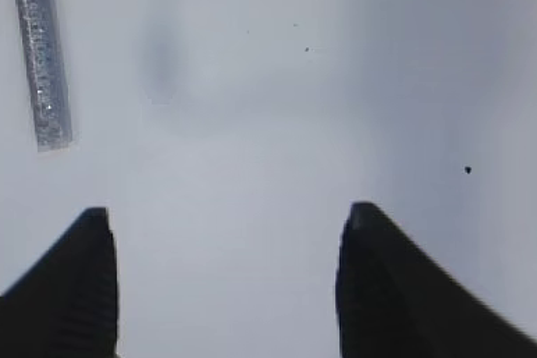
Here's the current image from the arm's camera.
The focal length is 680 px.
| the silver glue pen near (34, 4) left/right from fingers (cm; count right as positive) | -8.2 |
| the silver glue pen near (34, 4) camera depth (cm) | 30.8 |
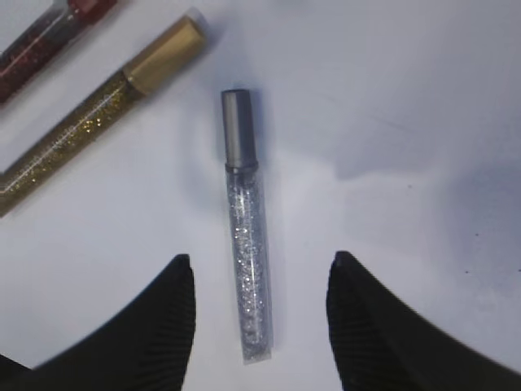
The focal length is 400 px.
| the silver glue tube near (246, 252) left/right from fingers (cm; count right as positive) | -0.5 |
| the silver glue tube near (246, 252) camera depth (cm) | 17.2 |
